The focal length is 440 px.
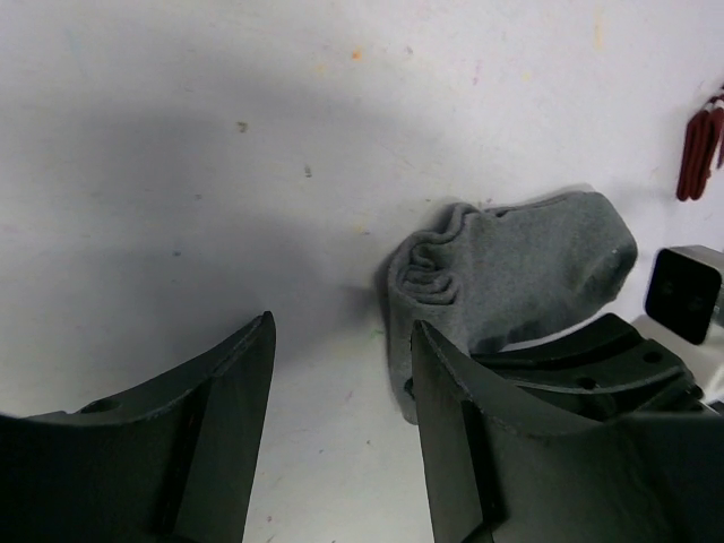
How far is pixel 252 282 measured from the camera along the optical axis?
145 mm

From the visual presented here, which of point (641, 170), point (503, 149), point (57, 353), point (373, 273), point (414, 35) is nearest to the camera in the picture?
point (57, 353)

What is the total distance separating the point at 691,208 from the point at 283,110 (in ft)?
1.336

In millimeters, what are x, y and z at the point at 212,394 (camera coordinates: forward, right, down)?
(87, -29, 24)

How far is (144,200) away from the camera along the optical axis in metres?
0.116

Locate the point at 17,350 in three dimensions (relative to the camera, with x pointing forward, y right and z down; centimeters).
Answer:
(11.1, -8.7, 1.9)

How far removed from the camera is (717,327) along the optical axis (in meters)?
0.212

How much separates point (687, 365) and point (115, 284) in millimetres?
251

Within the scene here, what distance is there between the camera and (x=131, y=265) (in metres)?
0.120

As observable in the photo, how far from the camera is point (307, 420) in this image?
0.186m

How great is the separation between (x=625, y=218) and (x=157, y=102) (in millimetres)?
308

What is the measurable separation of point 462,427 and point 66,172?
0.104 metres

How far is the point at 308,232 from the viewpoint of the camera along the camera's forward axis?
0.151 metres

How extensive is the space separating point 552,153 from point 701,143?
178 mm

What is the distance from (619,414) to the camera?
19.9cm

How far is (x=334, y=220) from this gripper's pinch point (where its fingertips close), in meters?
0.038

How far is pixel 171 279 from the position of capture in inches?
5.05

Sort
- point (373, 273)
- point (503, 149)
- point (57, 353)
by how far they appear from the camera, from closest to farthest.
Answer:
point (57, 353)
point (373, 273)
point (503, 149)

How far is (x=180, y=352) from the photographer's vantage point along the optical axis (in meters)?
0.139

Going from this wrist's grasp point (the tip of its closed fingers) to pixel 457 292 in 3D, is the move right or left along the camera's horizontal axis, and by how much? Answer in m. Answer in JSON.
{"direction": "right", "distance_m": 0.047}

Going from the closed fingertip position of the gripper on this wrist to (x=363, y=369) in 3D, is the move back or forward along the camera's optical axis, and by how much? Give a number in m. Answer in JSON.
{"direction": "forward", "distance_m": 0.047}

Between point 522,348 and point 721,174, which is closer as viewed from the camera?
point 522,348

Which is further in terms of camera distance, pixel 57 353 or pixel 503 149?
pixel 503 149

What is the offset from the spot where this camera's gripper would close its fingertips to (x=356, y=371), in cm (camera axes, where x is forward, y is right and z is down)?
(4.5, 0.4, 2.5)

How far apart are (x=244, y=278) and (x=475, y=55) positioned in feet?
0.392

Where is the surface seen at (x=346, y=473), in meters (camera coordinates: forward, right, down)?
(0.218, -0.007, 0.099)

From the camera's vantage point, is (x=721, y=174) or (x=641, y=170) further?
(x=721, y=174)
